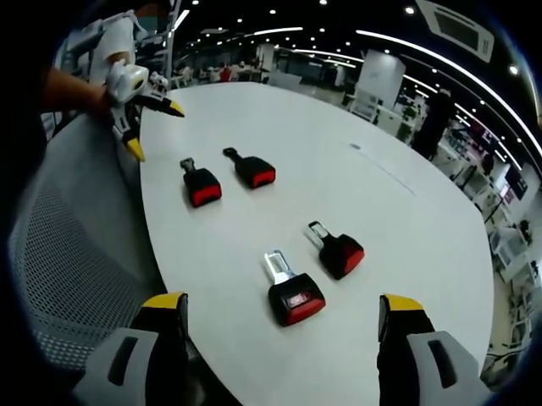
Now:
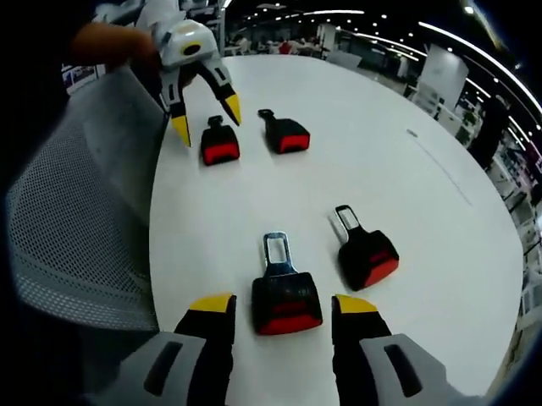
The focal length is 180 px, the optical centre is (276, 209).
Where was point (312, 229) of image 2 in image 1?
[294, 244]
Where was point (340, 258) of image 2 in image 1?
[321, 259]
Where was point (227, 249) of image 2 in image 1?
[237, 273]
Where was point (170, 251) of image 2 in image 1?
[188, 286]
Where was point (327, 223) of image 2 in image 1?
[304, 238]
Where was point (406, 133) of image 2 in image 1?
[351, 147]
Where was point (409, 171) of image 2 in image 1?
[357, 181]
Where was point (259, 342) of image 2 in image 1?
[283, 332]
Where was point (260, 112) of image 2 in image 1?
[224, 151]
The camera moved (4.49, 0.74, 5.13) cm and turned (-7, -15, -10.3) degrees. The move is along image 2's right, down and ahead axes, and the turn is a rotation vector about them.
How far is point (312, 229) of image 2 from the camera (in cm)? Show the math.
Match in image 1: (294, 244)
Lens distortion: small
Without the rotation = (294, 244) rotated by (7, 15, 10.3) degrees = (338, 230)
Shift in x = 338 − 312 = 26 px
Pixels from centre = 338 − 276 = 62 px
Depth = (focal length × move right − pixels from centre × move ahead) ÷ shift = (180 × 4.49 − 62 × 5.13) ÷ 26 = (808.2 − 318.06) ÷ 26 = 490.14 ÷ 26 = 18.9 cm
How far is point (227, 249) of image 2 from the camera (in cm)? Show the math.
Match in image 1: (237, 273)
Lens distortion: small
Without the rotation = (237, 273) rotated by (7, 15, 10.3) degrees = (277, 244)
Shift in x = 277 − 227 = 50 px
Pixels from centre = 277 − 276 = 1 px
Depth = (focal length × move right − pixels from centre × move ahead) ÷ shift = (180 × 4.49 − 1 × 5.13) ÷ 50 = (808.2 − 5.13) ÷ 50 = 803.07 ÷ 50 = 16.1 cm
